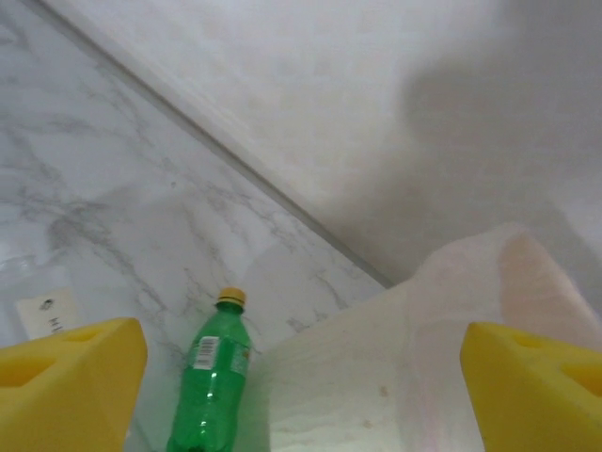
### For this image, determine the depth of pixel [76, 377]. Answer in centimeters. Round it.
7 centimeters

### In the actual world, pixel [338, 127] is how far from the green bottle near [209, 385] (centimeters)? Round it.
35 centimeters

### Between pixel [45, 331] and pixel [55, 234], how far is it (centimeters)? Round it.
12 centimeters

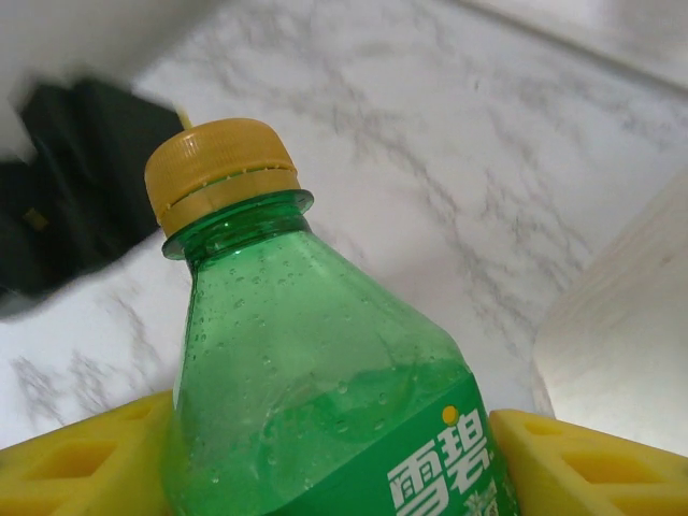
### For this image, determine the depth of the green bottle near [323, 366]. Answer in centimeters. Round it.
7 centimeters

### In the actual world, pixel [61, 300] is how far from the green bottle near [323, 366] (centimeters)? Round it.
42 centimeters

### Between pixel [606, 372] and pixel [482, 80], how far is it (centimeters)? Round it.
36 centimeters

